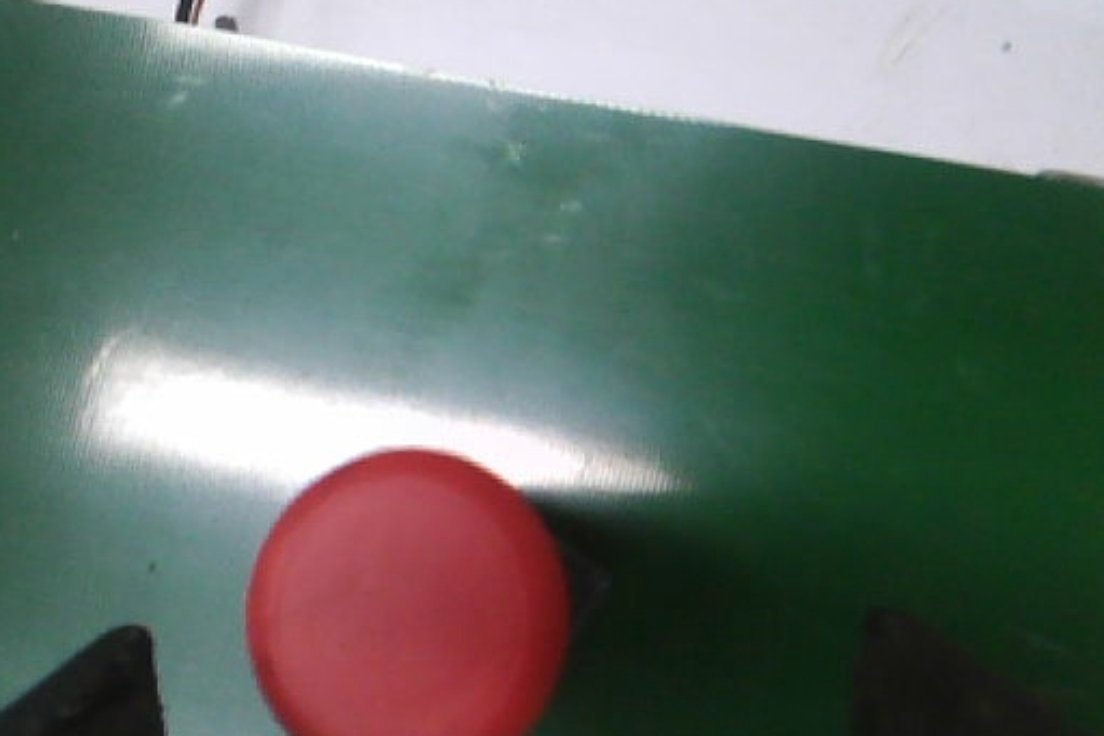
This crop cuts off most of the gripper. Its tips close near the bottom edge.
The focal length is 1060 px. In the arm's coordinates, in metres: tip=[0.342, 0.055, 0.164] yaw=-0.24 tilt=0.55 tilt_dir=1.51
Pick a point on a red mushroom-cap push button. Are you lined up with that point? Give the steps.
Red mushroom-cap push button: pixel (408, 618)
Where the gripper would land: (529, 702)
Offset right in the image ≈ -0.014 m
Offset up in the image ≈ 0.009 m
Image right, in the arm's axes = (cos(yaw), sin(yaw)) = (cos(-0.24), sin(-0.24)) = (0.971, -0.238)
Image up, in the arm's axes = (-sin(yaw), cos(yaw)) = (0.238, 0.971)
Move = offset right × image right + offset up × image up = -0.014 × (0.971, -0.238) + 0.009 × (0.238, 0.971) = (-0.011, 0.012) m
Goal = tip + move = (0.342, 0.055) + (-0.011, 0.012) = (0.331, 0.067) m
Distance to move = √((-0.011)² + 0.012²) = 0.016 m
Lined up (within 0.02 m)? 0.016 < 0.02, so yes
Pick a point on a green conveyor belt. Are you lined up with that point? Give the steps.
Green conveyor belt: pixel (682, 307)
Where the gripper would land: (529, 702)
Offset right in the image ≈ 0.022 m
Offset up in the image ≈ 0.064 m
Image right, in the arm's axes = (cos(yaw), sin(yaw)) = (cos(-0.24), sin(-0.24)) = (0.971, -0.238)
Image up, in the arm's axes = (-sin(yaw), cos(yaw)) = (0.238, 0.971)
Move = offset right × image right + offset up × image up = 0.022 × (0.971, -0.238) + 0.064 × (0.238, 0.971) = (0.037, 0.057) m
Goal = tip + move = (0.342, 0.055) + (0.037, 0.057) = (0.379, 0.112) m
Distance to move = √(0.037² + 0.057²) = 0.068 m
Lined up (within 0.02 m)? 0.068 ≥ 0.02, so no
